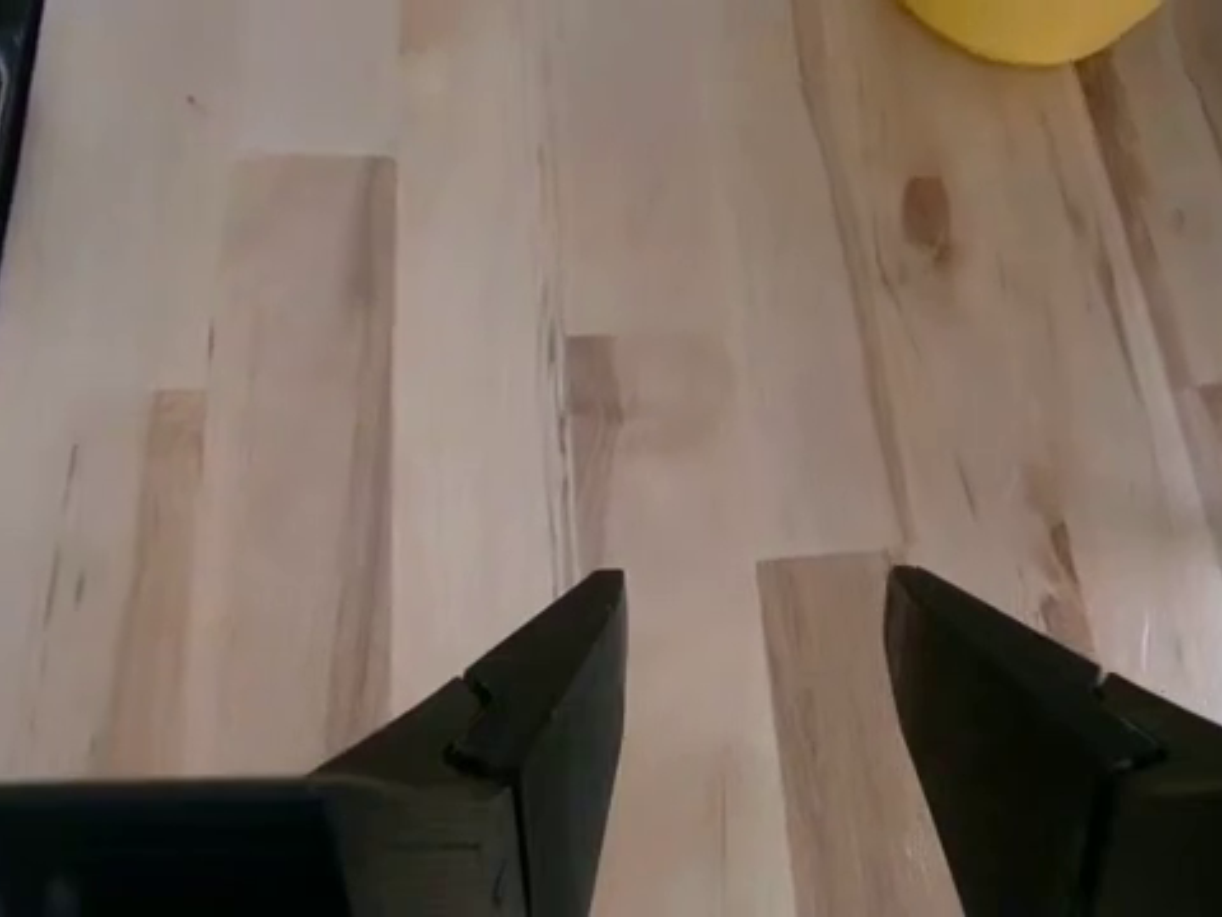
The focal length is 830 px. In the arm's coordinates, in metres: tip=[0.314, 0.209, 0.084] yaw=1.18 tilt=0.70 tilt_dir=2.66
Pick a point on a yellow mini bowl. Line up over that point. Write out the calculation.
Yellow mini bowl: pixel (1037, 47)
Going straight down, the gripper lands at: (703, 672)
Error right in the picture ~ 0.106 m
Error up in the picture ~ 0.193 m
Picture right, in the arm's axes = (cos(yaw), sin(yaw)) = (cos(1.18), sin(1.18)) = (0.381, 0.925)
Picture up, in the arm's axes = (-sin(yaw), cos(yaw)) = (-0.925, 0.381)
Move = error right * picture right + error up * picture up = 0.106 * (0.381, 0.925) + 0.193 * (-0.925, 0.381) = (-0.138, 0.172) m
New position = tip + move = (0.314, 0.209) + (-0.138, 0.172) = (0.176, 0.381) m
Distance to move = sqrt((-0.138)**2 + 0.172**2) = 0.221 m
Lined up before moving (within 0.02 m)? 0.221 >= 0.02, so no
